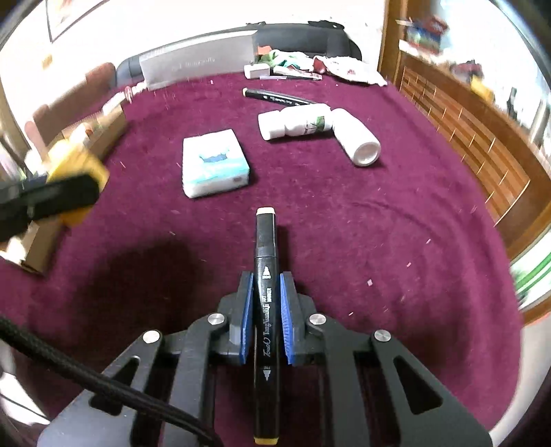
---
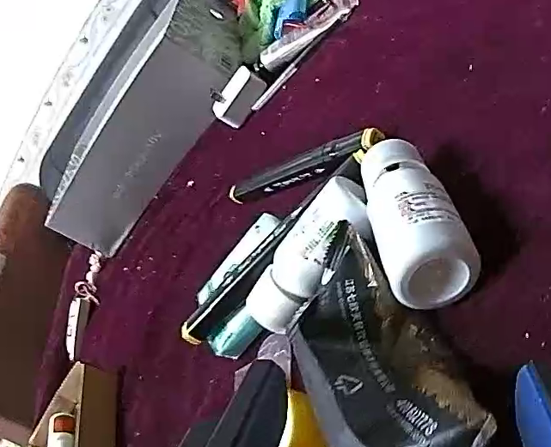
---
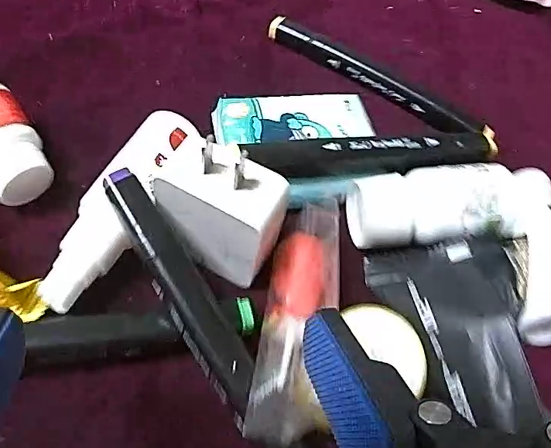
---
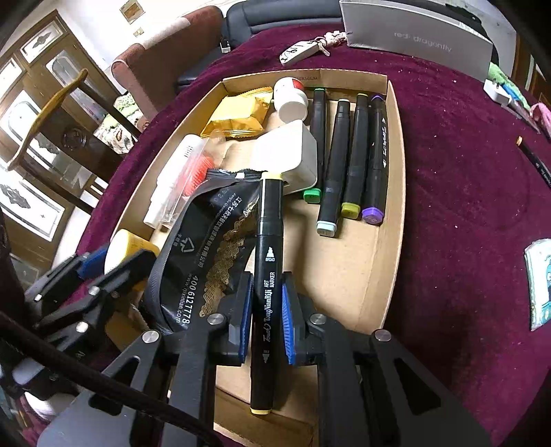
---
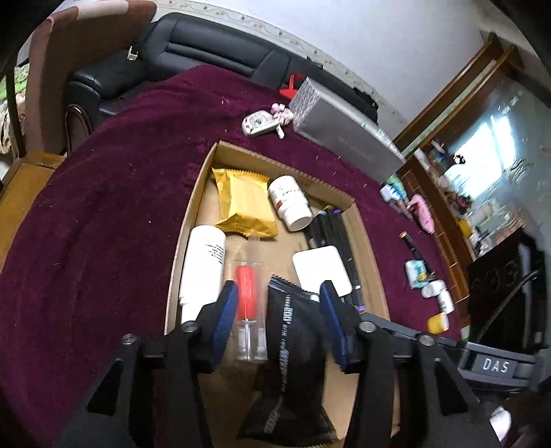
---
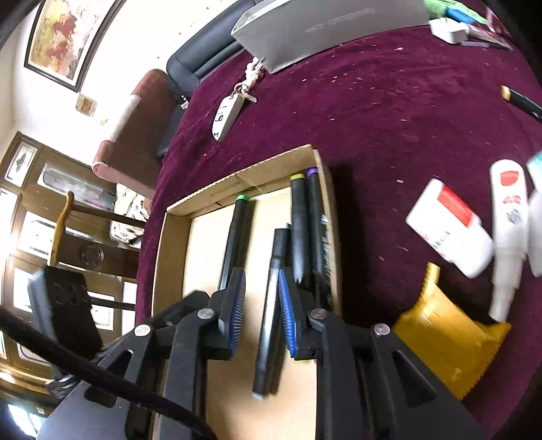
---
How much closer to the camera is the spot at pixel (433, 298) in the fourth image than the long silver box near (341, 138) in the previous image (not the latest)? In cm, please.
30.0 centimeters

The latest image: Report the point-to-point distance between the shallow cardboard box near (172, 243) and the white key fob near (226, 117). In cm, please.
19.2 centimeters

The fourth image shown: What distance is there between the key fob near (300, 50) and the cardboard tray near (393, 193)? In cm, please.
29.8 centimeters

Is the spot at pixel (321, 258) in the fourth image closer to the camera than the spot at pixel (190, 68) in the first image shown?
yes

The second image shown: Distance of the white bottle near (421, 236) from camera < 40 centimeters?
yes

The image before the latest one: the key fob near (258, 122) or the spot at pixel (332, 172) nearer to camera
the key fob near (258, 122)

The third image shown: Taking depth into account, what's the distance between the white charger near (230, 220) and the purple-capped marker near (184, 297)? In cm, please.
3.0 centimeters

